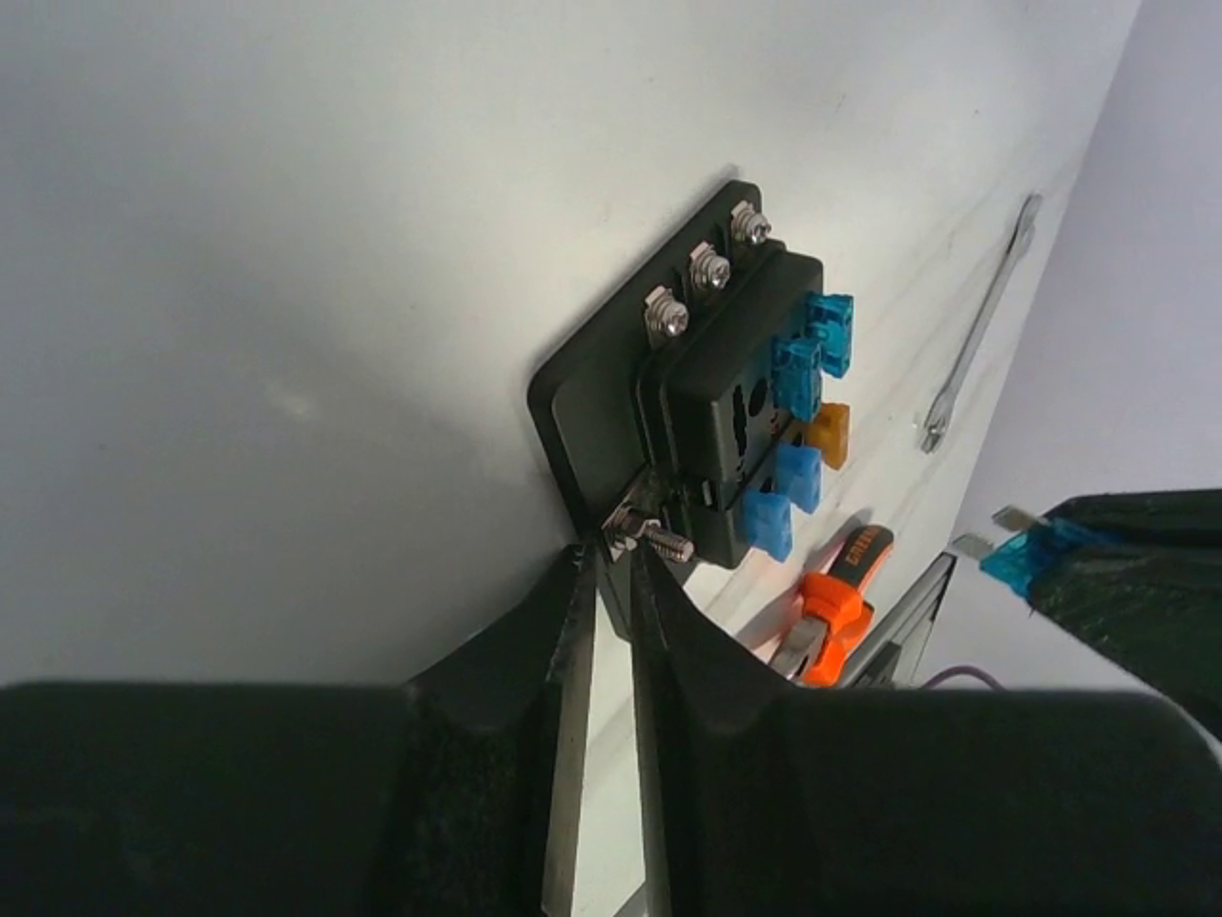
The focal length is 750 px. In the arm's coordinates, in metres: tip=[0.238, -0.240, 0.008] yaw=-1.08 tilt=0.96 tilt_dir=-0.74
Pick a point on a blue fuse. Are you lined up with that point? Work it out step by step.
Blue fuse: pixel (829, 310)
Going straight down, the gripper lands at: (580, 551)
Gap right in the picture ≈ 0.046 m
Gap up in the picture ≈ 0.042 m
Picture right, in the arm's axes = (cos(yaw), sin(yaw)) = (cos(-1.08), sin(-1.08)) = (0.471, -0.882)
Picture up, in the arm's axes = (-sin(yaw), cos(yaw)) = (0.882, 0.471)
Move = gap right * picture right + gap up * picture up = 0.046 * (0.471, -0.882) + 0.042 * (0.882, 0.471) = (0.059, -0.021) m
Target = tip + move = (0.238, -0.240) + (0.059, -0.021) = (0.297, -0.261) m
Length of the move = sqrt(0.059^2 + (-0.021)^2) = 0.063 m
Lined up (within 0.02 m)? 0.063 >= 0.02, so no
